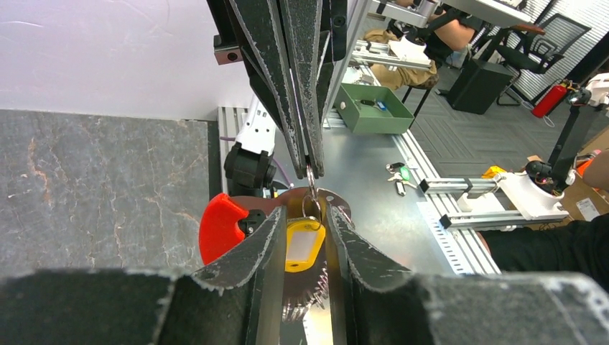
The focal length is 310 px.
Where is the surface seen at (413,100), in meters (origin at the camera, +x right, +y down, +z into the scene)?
(0.817, -0.569, 2.438)

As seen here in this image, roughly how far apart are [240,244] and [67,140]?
72.5 centimetres

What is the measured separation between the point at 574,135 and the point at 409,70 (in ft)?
3.113

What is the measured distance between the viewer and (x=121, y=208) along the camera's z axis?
56.2 centimetres

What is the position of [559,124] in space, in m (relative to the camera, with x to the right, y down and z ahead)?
(2.829, -0.550, 3.478)

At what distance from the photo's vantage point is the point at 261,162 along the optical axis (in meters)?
0.530

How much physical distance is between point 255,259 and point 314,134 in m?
0.071

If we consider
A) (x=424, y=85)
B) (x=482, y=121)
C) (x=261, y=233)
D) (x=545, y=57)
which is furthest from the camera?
(x=545, y=57)

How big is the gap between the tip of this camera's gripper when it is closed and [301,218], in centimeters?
1.3

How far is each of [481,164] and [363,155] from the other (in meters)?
2.067

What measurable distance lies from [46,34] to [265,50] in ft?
2.403

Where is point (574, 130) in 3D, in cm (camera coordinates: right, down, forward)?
(59.5, -9.6, 68.8)

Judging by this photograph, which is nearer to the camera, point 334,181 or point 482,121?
point 334,181

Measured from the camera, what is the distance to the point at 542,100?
3.517 metres

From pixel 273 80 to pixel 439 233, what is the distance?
69.7cm

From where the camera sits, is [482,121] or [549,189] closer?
[549,189]

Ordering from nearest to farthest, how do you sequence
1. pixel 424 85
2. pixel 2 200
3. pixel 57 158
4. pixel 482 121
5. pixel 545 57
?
pixel 2 200 → pixel 57 158 → pixel 424 85 → pixel 482 121 → pixel 545 57

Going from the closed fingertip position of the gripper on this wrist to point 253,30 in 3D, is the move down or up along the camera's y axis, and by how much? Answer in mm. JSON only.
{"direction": "up", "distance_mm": 79}

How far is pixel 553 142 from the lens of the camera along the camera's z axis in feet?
10.291

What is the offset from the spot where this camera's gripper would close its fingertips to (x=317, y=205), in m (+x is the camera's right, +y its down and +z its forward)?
(0.006, -0.002, 0.011)

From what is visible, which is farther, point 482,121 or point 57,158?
point 482,121

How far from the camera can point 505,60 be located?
3371 mm

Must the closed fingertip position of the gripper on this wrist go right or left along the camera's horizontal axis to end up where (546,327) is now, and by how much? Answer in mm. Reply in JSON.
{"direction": "right", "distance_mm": 25}

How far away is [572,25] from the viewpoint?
317.4 centimetres

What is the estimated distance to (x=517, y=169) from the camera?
2577mm

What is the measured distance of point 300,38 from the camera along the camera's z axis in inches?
5.10

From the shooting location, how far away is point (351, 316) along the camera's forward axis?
0.063 meters
